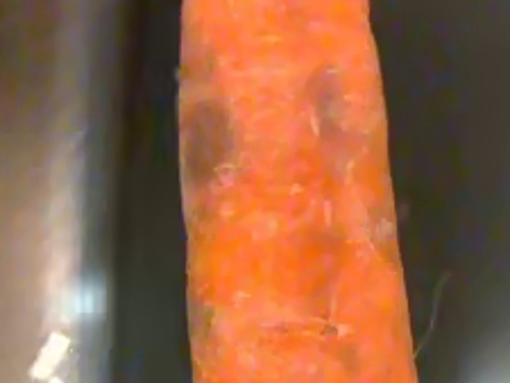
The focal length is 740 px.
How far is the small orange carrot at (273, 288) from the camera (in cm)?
7.8
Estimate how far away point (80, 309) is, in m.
0.102
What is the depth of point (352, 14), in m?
0.076
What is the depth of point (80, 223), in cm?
9.7
